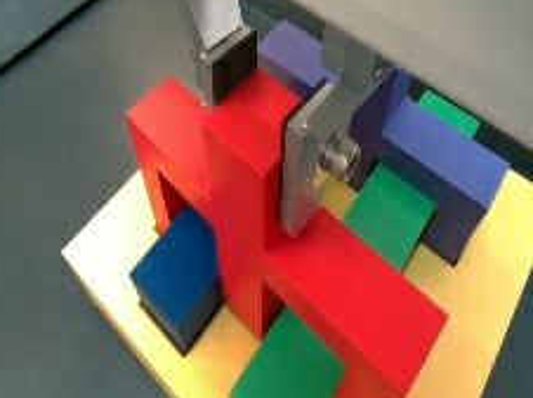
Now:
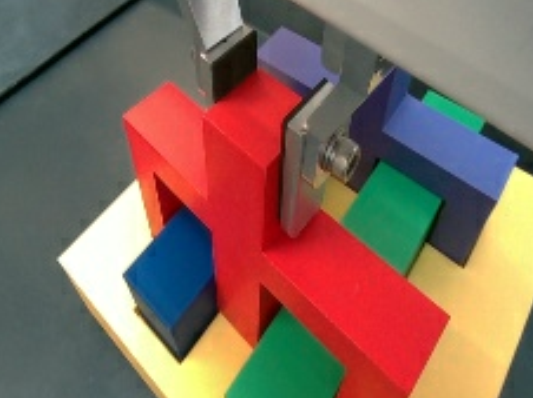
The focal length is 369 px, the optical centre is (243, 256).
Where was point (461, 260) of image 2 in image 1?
[452, 260]
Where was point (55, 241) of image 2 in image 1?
[56, 228]
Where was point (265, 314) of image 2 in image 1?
[268, 310]
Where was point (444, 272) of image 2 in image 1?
[436, 270]
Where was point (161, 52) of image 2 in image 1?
[158, 31]
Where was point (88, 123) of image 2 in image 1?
[85, 105]
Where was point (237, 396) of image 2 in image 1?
[240, 394]
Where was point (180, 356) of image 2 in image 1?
[184, 350]
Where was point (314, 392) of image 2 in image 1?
[314, 390]
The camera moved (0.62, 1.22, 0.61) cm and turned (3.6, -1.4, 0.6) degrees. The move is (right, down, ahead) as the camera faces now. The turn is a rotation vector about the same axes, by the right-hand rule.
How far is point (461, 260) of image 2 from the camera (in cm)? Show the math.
In image 1: (452, 260)
Lens distortion: small
With the camera's turn undone = (452, 260) rotated by (-3.6, 1.4, -0.6) degrees = (465, 281)
Disparity in y = 281 - 260 = 21 px
Pixels from centre = 281 - 256 = 25 px
Depth = (focal length * move down - pixels from centre * move ahead) / disparity = (369 * 1.22 - 25 * 0.61) / 21 = (450.18 - 15.25) / 21 = 434.93 / 21 = 20.7 cm
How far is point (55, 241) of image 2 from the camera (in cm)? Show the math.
In image 1: (56, 228)
Lens distortion: small, but non-square pixels can throw off triangulation
Depth by eye: about 30.5 cm
